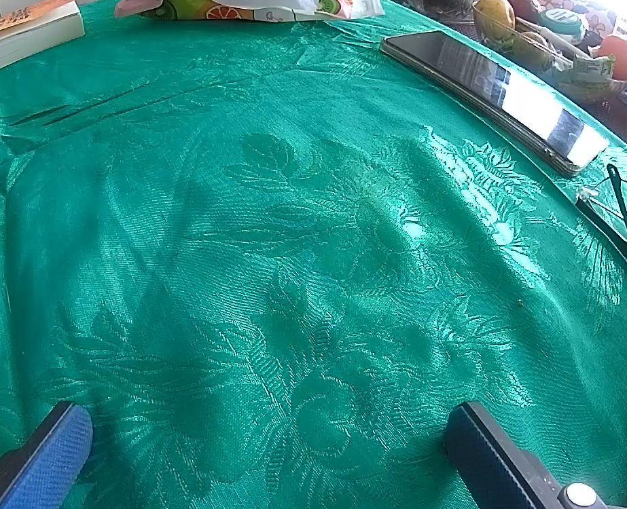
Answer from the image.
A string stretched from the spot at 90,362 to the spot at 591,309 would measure 185 mm.
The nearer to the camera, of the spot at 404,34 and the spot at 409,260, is the spot at 409,260.
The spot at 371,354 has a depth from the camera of 124 mm.
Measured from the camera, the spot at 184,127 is 194 mm away.
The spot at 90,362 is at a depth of 112 mm.
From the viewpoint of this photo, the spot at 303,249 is 148 mm away.
